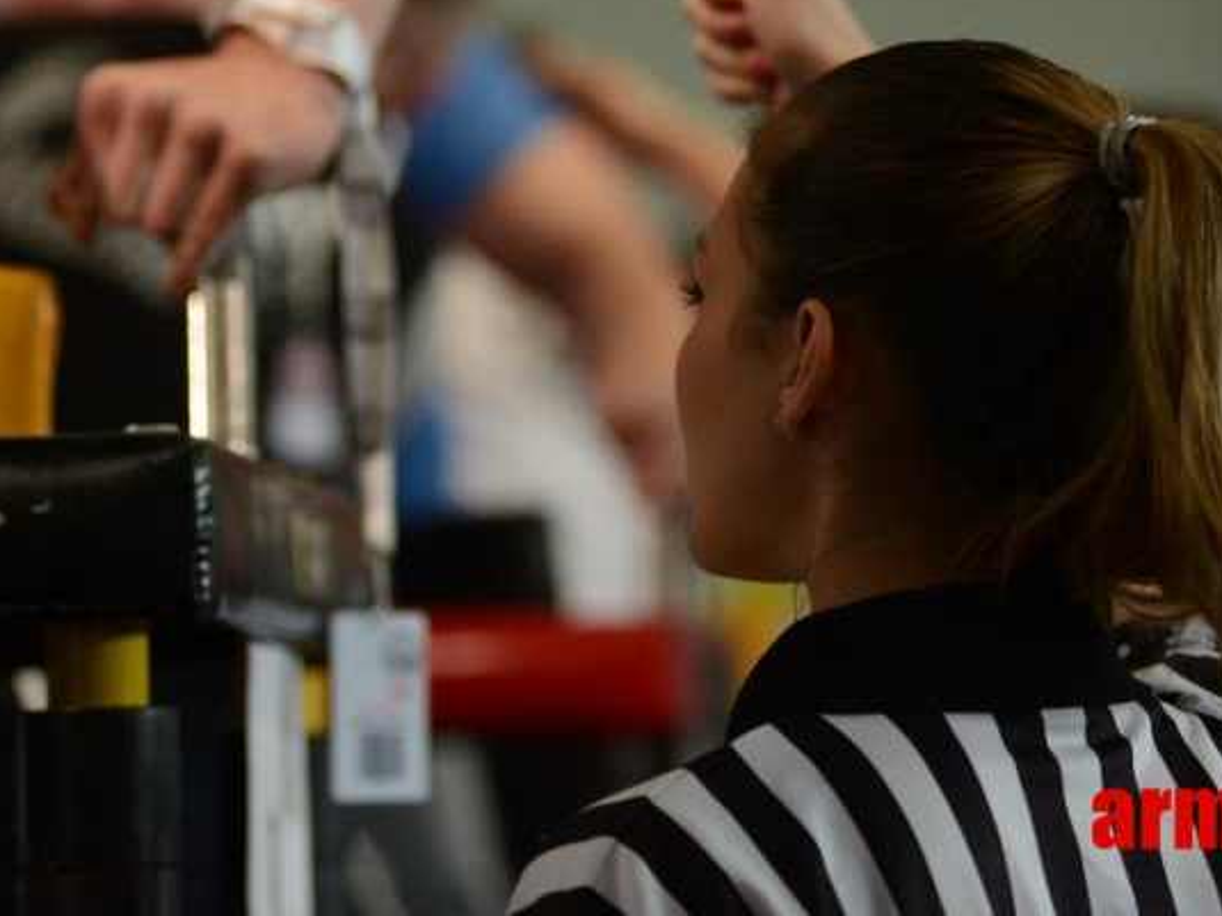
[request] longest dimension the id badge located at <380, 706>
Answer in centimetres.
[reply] 8.6 centimetres
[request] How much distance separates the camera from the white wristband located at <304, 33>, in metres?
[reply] 2.040 metres
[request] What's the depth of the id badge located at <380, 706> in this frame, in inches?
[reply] 80.5 inches
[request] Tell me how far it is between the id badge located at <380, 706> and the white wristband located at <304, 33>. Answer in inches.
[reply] 12.2 inches
